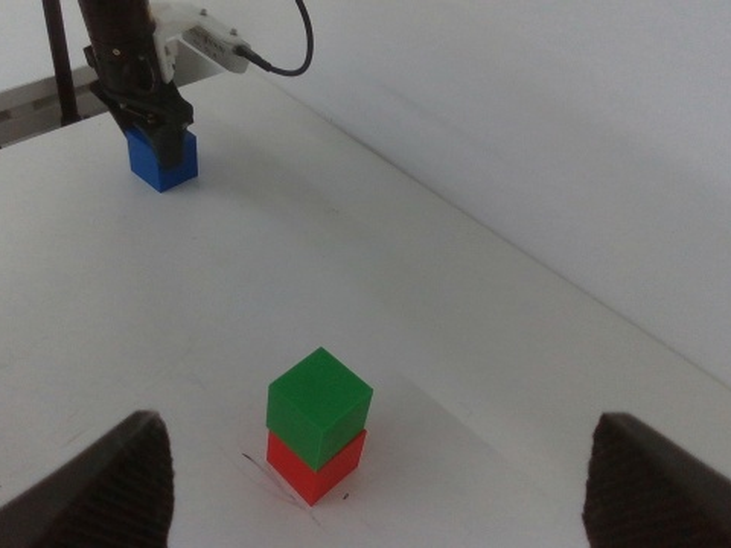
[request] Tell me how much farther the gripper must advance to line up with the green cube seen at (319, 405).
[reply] Close to 11.1 in.
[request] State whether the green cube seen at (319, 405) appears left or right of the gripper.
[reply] The answer is left.
